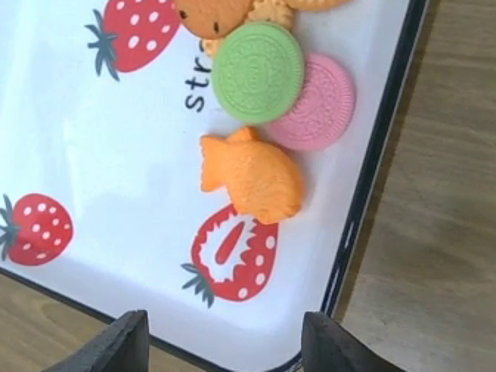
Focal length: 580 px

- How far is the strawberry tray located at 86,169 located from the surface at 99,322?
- They're about 4 in apart.
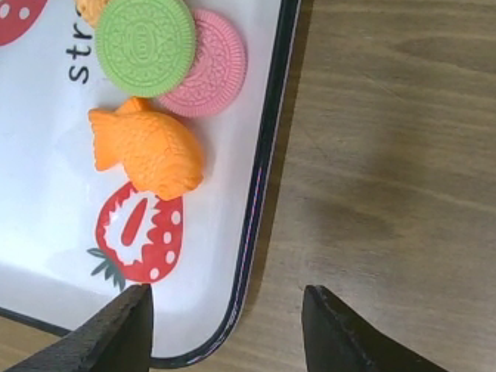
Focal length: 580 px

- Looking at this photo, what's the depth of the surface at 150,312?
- Looks like 6 in.
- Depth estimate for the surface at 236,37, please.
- Depth: 10 in.
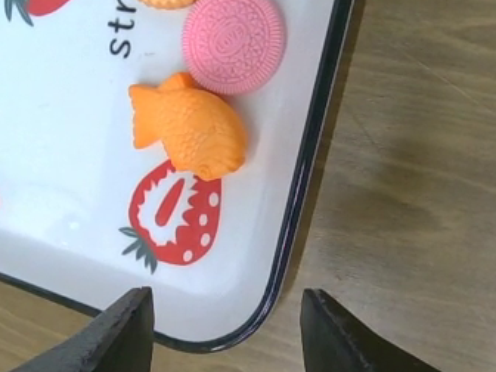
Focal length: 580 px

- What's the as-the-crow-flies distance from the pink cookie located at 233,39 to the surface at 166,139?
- The distance is about 2 in.
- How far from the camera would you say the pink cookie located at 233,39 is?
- 10 in, roughly.
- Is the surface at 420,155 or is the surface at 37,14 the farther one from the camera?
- The surface at 37,14 is farther.
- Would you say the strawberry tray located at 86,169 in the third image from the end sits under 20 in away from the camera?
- yes
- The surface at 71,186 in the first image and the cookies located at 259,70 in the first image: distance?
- approx 6 in
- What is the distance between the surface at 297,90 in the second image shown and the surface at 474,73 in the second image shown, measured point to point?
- Best guess: 3 in.
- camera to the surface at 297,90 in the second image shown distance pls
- Roughly 10 in.
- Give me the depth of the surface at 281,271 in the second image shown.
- About 10 in.
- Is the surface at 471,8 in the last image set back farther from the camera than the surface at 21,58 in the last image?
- no
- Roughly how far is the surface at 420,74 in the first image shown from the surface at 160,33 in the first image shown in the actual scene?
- The distance is about 5 in.
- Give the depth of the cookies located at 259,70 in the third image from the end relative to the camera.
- About 11 in from the camera.
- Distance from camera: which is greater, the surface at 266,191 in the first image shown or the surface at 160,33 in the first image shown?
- It's the surface at 160,33 in the first image shown.
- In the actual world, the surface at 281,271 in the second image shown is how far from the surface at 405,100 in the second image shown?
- Looks like 3 in.
